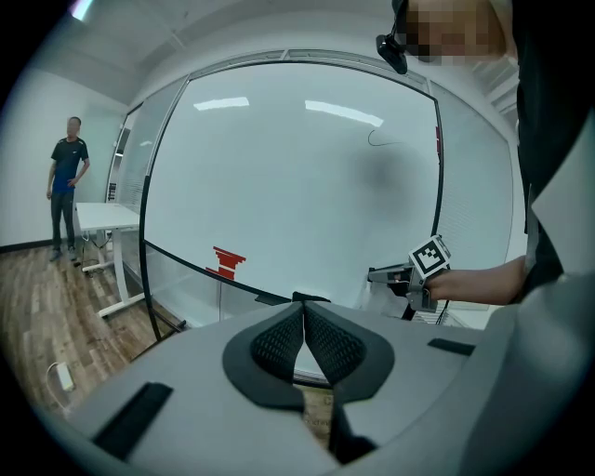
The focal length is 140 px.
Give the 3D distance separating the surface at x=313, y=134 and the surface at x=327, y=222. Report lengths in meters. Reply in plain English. The surface at x=313, y=134 and the surface at x=327, y=222 sit about 0.272 meters from each other.
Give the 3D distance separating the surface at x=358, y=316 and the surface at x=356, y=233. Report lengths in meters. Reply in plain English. The surface at x=358, y=316 and the surface at x=356, y=233 sit about 0.335 meters from each other.
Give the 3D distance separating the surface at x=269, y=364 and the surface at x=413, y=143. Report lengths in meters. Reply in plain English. The surface at x=269, y=364 and the surface at x=413, y=143 sit about 0.608 meters from each other.
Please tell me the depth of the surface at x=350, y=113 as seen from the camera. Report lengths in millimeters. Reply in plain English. The depth of the surface at x=350, y=113 is 345 millimeters.
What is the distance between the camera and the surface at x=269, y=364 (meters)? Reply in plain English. The camera is separated from the surface at x=269, y=364 by 0.063 meters.
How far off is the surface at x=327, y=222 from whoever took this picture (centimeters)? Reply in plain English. The estimated depth of the surface at x=327, y=222 from the camera is 39.0 centimeters.
